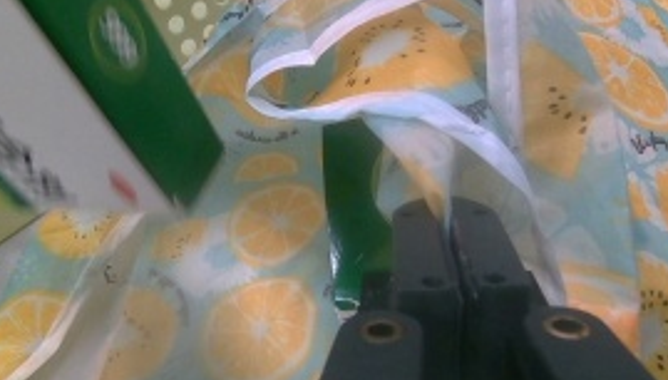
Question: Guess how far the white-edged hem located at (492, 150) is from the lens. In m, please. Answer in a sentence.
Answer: The white-edged hem located at (492, 150) sits 0.112 meters from the camera.

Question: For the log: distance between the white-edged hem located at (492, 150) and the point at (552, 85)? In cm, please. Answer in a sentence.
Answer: The straight-line distance between the white-edged hem located at (492, 150) and the point at (552, 85) is 5.8 centimeters.

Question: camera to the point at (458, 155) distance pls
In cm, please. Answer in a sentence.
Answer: Relative to the camera, the point at (458, 155) sits at a depth of 11.4 centimeters.

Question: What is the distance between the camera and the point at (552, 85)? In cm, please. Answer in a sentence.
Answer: Seen from the camera, the point at (552, 85) lies at a depth of 15.5 centimeters.

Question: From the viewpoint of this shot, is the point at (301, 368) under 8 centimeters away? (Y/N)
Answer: N.

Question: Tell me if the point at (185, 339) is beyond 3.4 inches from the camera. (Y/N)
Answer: Y.

